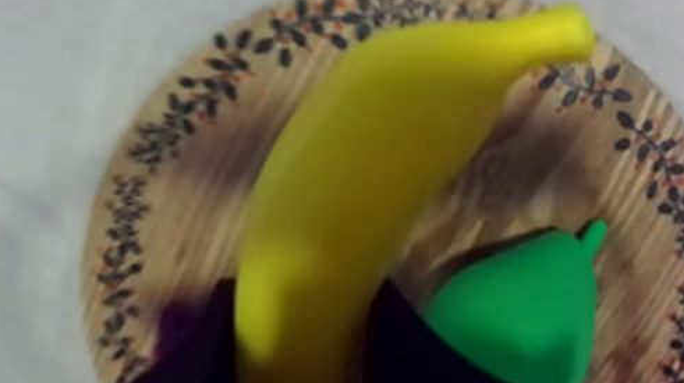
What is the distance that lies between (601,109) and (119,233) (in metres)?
0.231

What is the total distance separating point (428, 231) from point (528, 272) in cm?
5.5

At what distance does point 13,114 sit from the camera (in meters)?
0.257

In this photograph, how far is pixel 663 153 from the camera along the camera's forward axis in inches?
8.25

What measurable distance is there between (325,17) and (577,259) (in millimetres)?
148

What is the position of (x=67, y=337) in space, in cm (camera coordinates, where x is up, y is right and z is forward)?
(-8.4, -15.4, 26.9)

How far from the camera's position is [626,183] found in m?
0.217

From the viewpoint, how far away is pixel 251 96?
0.764 ft

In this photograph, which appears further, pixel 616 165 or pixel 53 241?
pixel 53 241

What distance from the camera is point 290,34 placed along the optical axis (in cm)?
22.6

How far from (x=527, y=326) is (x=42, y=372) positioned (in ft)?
0.886

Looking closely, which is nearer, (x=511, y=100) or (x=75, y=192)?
(x=511, y=100)

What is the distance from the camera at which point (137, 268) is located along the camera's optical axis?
0.249 m

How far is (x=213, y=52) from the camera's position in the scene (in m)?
0.230

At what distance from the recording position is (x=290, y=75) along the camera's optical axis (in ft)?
0.755

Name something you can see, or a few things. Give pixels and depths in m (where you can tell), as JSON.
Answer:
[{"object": "green pear", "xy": [516, 314], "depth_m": 0.188}, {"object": "banana", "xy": [385, 192]}, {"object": "round wooden board", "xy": [156, 151], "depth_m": 0.239}]

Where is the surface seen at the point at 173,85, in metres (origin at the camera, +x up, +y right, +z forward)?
(0.048, -0.076, 0.233)
